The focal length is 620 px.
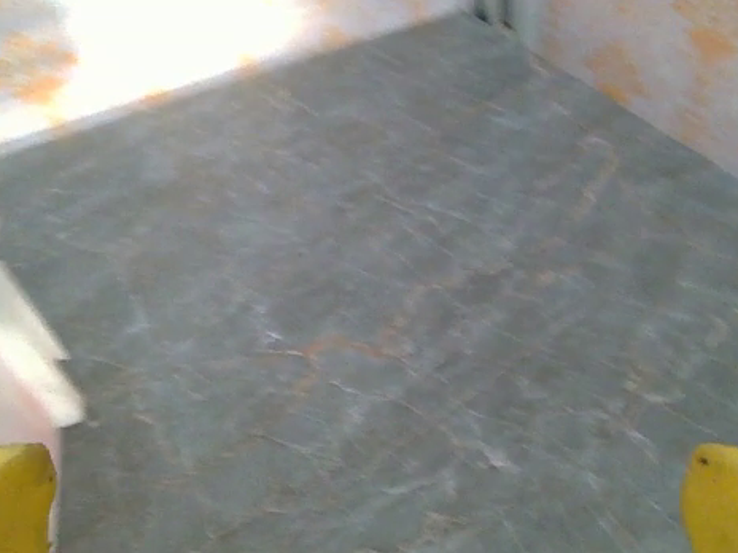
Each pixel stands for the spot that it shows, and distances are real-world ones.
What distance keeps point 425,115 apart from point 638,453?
229 mm

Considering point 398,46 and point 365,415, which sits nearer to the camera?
point 365,415

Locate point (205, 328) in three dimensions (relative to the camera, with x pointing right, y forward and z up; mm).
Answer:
(-69, 263, -22)

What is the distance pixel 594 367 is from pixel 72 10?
0.39 metres

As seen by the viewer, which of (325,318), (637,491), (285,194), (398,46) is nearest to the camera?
(637,491)

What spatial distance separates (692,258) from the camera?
0.25 m

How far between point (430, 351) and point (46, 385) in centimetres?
13.7

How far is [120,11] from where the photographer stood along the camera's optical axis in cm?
40.8

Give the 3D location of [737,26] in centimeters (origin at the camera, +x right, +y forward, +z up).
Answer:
(18.7, 30.7, 12.7)

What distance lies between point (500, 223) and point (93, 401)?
0.19 m

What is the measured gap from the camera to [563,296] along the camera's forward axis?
0.25 meters

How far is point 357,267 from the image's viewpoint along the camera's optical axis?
0.28m

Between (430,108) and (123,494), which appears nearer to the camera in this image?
(123,494)

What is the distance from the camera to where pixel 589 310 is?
0.24m

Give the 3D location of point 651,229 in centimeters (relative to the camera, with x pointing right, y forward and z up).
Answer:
(12.2, 26.7, 2.0)

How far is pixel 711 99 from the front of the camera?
1.127ft

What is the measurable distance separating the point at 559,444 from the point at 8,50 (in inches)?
16.14

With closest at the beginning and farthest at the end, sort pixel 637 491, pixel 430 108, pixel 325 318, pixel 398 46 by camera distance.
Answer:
pixel 637 491, pixel 325 318, pixel 430 108, pixel 398 46

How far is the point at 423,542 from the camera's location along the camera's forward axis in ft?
0.61

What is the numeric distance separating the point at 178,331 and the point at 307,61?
0.25 metres

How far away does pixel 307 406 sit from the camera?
0.23m

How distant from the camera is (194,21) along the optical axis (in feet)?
1.41

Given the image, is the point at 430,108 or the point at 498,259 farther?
the point at 430,108
